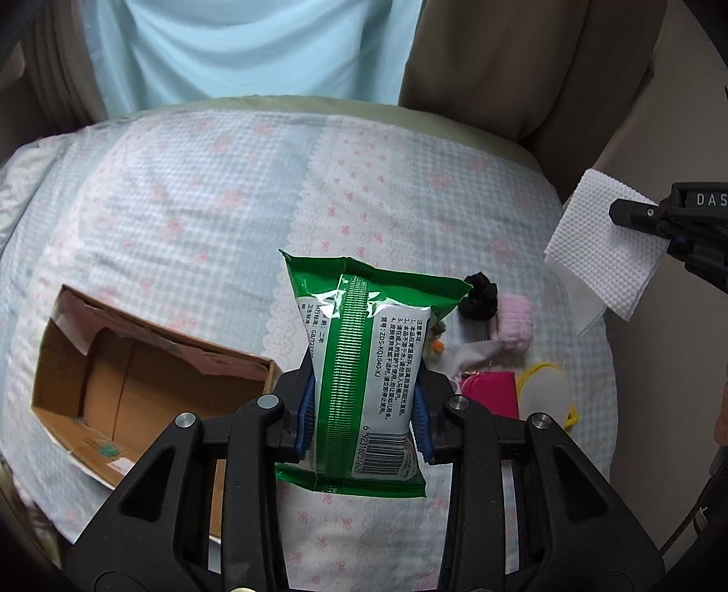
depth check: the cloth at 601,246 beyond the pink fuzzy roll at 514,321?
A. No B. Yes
A.
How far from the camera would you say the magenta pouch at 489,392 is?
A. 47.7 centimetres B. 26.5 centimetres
B.
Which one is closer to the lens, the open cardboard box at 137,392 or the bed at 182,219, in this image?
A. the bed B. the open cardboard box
B.
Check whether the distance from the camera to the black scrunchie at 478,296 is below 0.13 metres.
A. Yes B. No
B.
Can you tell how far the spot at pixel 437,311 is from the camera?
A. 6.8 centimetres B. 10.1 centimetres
B.
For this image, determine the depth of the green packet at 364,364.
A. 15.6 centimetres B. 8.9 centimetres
B.
